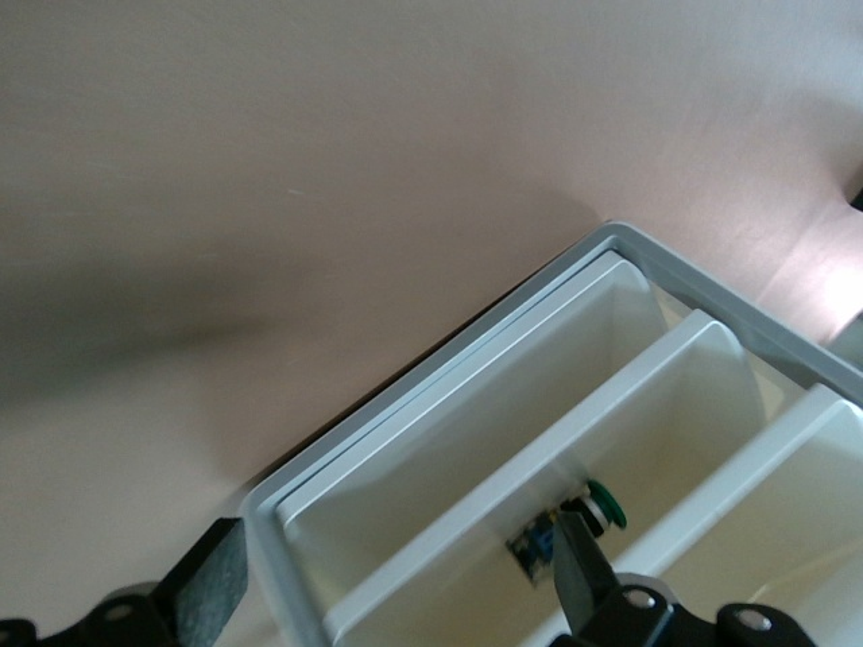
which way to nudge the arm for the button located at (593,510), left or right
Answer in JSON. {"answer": "right"}
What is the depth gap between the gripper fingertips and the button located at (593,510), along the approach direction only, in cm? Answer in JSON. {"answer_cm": 18.7}
